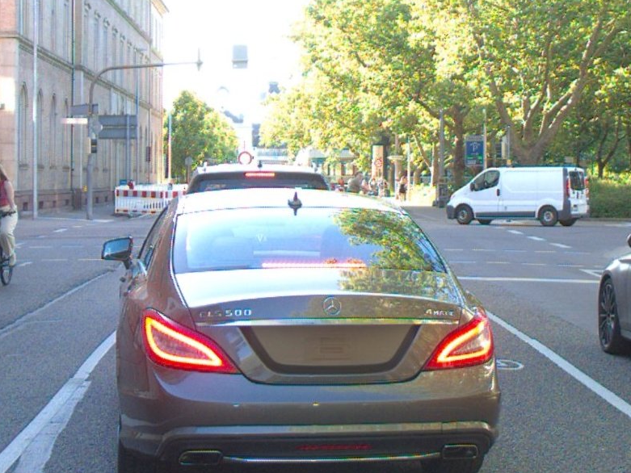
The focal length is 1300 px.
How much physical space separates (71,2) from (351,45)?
1983 cm

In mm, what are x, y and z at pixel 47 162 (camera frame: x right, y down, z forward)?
(-10287, -2714, 49890)

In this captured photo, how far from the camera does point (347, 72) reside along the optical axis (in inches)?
2885

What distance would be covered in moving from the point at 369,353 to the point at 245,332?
57 cm

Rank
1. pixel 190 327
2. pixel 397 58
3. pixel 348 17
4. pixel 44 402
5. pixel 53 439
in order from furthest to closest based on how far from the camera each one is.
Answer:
pixel 348 17, pixel 397 58, pixel 44 402, pixel 53 439, pixel 190 327

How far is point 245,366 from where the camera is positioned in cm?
574

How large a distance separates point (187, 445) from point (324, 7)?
6559 centimetres

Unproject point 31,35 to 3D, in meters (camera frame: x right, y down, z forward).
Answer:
(-10.22, -6.88, 46.48)

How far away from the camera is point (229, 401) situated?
5596 mm

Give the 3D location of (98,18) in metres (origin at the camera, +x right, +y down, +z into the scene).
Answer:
(-10.35, -9.91, 61.89)

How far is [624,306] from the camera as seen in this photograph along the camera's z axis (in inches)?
468

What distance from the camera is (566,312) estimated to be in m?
15.7

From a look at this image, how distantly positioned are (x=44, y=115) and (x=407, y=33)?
73.1ft

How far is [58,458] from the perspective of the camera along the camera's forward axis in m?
7.24

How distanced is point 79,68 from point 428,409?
52.2m

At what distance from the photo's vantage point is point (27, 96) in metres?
46.4

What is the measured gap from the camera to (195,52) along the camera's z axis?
47.5 meters

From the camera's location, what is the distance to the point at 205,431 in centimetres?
562

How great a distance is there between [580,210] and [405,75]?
25379 millimetres

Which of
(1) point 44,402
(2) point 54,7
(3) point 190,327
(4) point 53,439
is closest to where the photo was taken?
(3) point 190,327

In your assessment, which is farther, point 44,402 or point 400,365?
point 44,402

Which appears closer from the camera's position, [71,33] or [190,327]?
[190,327]
